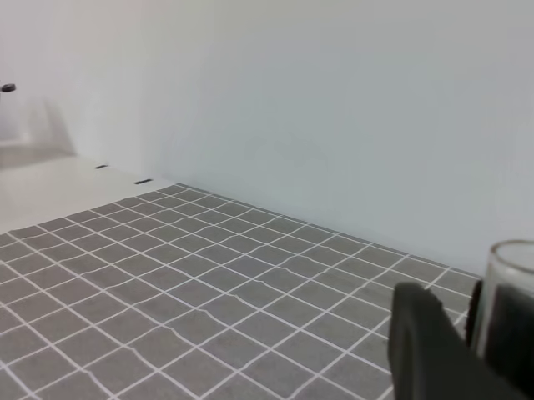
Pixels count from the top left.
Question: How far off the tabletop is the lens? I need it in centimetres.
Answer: 24.1

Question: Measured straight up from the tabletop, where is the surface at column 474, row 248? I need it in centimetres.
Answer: 2.3

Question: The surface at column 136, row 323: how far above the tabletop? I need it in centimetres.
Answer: 0.0

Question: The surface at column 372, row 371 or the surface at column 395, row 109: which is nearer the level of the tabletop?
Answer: surface at column 372, row 371

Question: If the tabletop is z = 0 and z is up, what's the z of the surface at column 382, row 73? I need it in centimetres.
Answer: 19.6

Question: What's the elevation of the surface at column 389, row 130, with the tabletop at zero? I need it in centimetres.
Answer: 13.6

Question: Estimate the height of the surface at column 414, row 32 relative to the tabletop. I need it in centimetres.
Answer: 23.8

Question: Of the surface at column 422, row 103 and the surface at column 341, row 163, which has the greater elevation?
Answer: surface at column 422, row 103

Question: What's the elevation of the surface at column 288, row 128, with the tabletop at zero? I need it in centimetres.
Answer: 12.2

